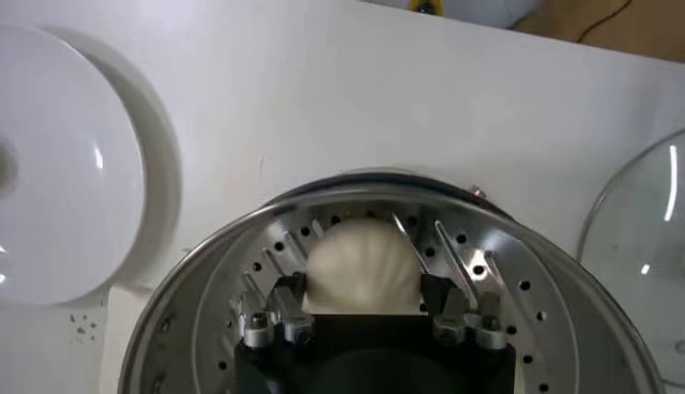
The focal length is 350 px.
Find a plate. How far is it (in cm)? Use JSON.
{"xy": [54, 182], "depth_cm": 41.8}
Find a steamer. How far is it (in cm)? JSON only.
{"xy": [215, 290], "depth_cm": 25.6}
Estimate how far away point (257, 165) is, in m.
0.394
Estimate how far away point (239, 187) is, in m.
0.400
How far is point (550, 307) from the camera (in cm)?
23.7
